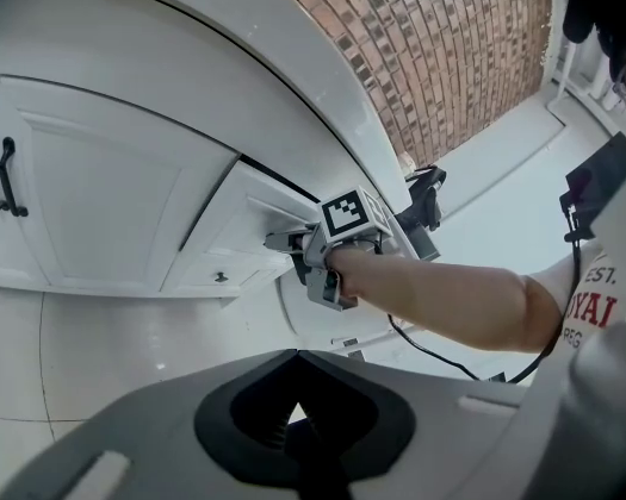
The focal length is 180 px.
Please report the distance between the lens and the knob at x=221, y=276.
43.7 cm

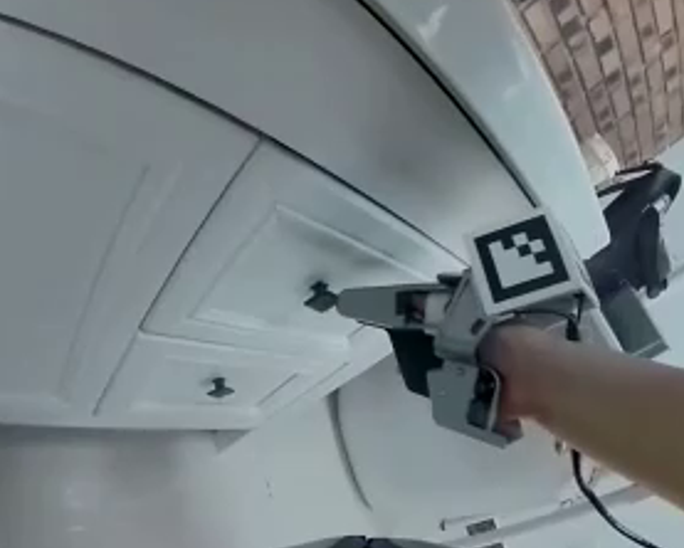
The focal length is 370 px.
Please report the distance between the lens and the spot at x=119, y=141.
20.5 cm

